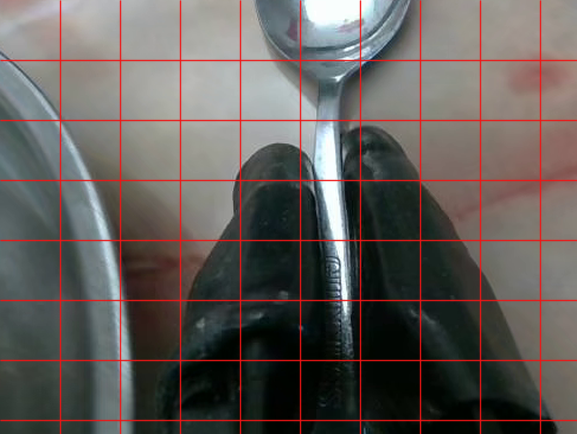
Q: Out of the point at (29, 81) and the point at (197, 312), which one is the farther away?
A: the point at (29, 81)
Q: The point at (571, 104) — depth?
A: 101 mm
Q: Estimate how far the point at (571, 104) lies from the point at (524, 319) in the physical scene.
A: 50 mm
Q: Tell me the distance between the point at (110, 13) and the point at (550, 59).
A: 119 mm
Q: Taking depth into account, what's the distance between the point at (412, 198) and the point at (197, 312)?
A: 38 mm
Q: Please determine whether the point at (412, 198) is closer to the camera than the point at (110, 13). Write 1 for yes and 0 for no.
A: 1
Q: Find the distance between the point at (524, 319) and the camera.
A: 84 mm
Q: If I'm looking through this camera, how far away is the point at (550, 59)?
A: 106 mm
